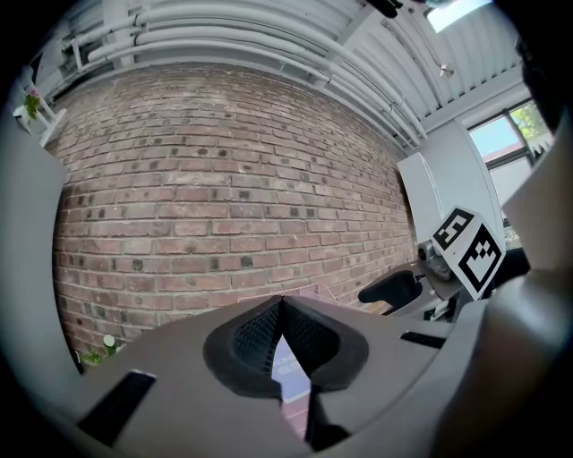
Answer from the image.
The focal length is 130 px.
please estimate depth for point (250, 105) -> Estimated at 0.564 m.
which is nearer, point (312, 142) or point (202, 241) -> Point (202, 241) is in front.
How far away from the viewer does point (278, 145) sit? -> Around 0.581 m.
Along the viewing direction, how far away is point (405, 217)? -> That's 1.044 m.
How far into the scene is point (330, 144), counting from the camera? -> 0.748 m.
